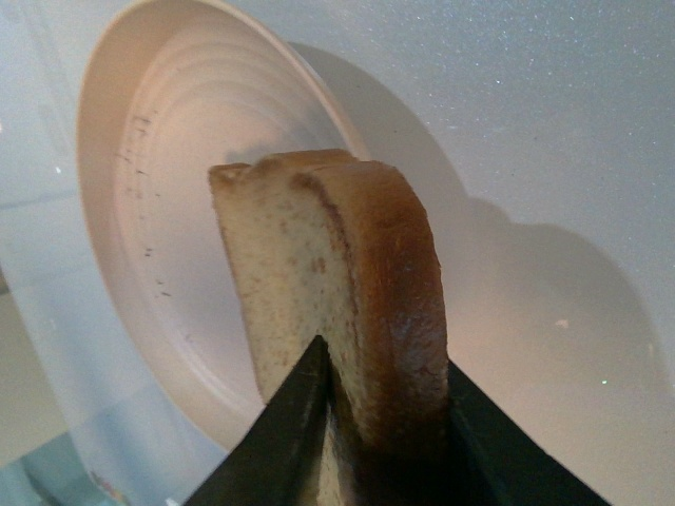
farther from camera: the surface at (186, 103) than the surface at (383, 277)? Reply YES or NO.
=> YES
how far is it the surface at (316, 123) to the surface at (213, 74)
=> roughly 6.0cm
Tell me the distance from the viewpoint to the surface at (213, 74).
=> roughly 18.3cm
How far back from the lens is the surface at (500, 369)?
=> roughly 15.4cm
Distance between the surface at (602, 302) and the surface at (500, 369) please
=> roughly 4.4cm
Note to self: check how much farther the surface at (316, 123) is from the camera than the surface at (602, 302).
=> roughly 3.3cm
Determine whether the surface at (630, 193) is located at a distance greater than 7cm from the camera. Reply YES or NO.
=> YES
